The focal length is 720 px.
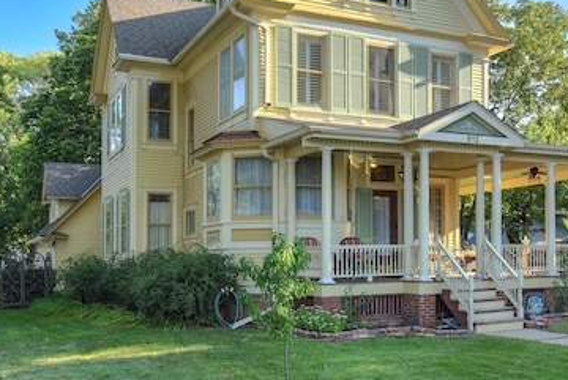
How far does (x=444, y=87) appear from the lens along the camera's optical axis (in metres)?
17.7

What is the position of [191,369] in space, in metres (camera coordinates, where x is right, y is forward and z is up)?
(-1.19, 9.75, -2.33)

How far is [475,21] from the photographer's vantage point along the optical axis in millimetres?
18014

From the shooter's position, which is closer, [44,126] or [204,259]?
[204,259]

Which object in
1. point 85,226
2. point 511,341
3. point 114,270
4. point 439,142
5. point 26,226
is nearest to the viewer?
point 511,341

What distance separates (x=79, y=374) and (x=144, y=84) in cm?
1173

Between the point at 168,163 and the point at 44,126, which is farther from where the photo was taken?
the point at 44,126

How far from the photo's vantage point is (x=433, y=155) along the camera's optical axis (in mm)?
16612

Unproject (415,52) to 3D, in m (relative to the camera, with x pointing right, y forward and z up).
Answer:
(3.21, 17.29, 3.34)

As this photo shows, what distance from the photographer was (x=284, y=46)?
16.0 m

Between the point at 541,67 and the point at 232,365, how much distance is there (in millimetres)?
22744

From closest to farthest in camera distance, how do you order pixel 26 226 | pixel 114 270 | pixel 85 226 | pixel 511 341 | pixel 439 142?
pixel 511 341 < pixel 439 142 < pixel 114 270 < pixel 85 226 < pixel 26 226

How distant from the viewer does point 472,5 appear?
17.9 metres

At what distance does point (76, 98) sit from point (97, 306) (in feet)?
48.5

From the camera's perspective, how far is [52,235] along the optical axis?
2734 cm

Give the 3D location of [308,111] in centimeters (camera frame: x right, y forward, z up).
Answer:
(55, 1613, 177)

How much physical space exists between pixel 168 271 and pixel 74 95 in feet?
61.4

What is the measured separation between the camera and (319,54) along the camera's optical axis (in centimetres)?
1647

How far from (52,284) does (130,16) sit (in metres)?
10.0

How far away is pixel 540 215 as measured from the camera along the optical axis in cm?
2948

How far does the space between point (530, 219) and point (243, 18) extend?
729 inches

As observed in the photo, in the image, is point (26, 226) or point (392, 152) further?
point (26, 226)

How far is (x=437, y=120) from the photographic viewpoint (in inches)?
554
